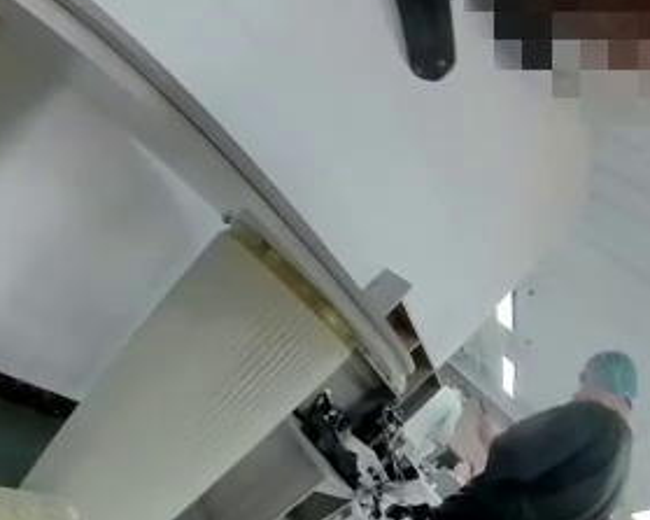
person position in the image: column 546, row 474
